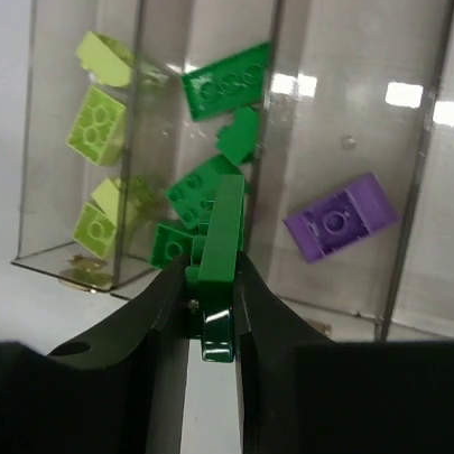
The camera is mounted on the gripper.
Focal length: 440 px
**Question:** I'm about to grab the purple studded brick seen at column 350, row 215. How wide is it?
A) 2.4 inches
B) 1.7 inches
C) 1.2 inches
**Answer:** C) 1.2 inches

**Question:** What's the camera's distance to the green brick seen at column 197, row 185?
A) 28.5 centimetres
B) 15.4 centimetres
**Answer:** A) 28.5 centimetres

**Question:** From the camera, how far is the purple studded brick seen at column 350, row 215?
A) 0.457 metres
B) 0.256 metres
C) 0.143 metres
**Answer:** B) 0.256 metres

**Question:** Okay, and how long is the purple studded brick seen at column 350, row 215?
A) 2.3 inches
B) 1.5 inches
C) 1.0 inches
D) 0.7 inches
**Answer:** A) 2.3 inches

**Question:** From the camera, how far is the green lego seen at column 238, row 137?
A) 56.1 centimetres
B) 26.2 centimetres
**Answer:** B) 26.2 centimetres

